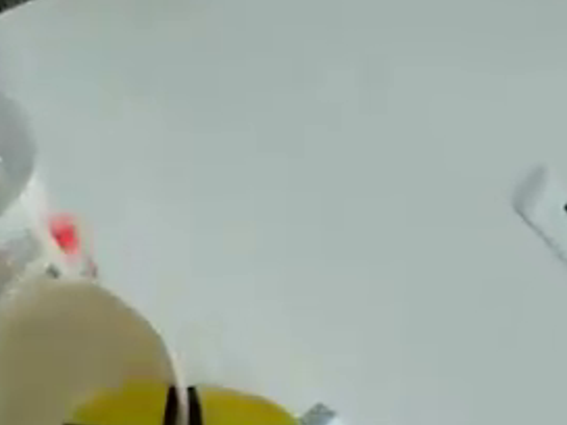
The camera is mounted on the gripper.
Prompt: Say which is nearer to the lens: the yellowish cup at [65, 376] or the tabletop at [363, 144].
Response: the yellowish cup

Prompt: Guess how far pixel [551, 238] is from the lens.
Response: 23.7cm

Prompt: Pixel [38, 196] is how far from the camera?
Response: 9.9cm

Prompt: How far back is pixel [549, 238] relative to pixel [428, 403], as seen by the camera?
Response: 5.9cm

Prompt: Depth reading at pixel [144, 115]?
Response: 26.5cm

